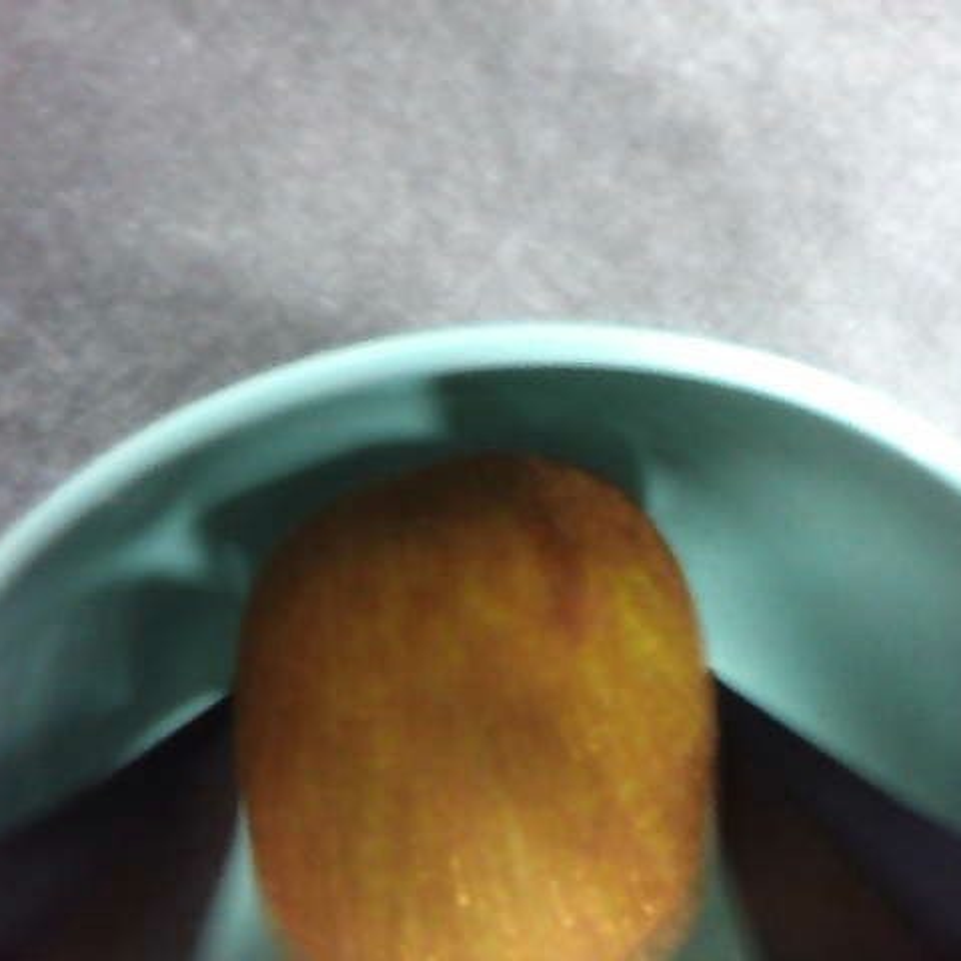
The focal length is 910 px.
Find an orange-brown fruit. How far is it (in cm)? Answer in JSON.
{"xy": [475, 689], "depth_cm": 9.0}
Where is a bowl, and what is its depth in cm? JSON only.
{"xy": [885, 599], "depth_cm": 12.9}
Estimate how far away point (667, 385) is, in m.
0.120
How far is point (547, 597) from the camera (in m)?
0.092
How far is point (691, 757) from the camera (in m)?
0.096
